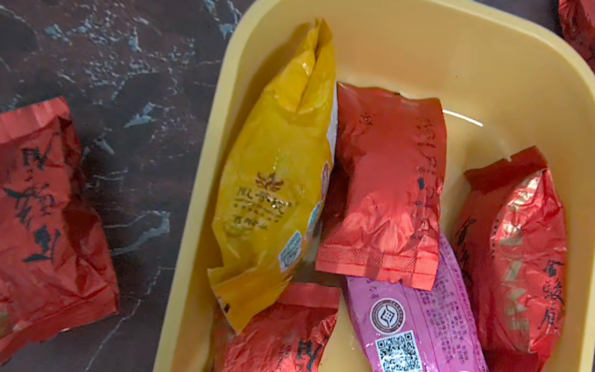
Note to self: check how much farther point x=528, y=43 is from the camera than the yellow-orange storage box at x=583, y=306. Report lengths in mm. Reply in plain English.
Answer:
25 mm.
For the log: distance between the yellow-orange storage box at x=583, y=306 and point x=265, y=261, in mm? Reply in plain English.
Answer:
About 130 mm, straight-line.
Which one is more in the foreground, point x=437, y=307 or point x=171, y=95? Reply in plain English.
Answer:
Point x=437, y=307, by the look of it.
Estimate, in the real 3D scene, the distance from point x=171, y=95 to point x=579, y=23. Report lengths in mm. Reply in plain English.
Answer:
Just about 219 mm.
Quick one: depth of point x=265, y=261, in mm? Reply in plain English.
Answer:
Close to 158 mm.
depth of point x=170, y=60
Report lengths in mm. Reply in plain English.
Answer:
Roughly 253 mm.
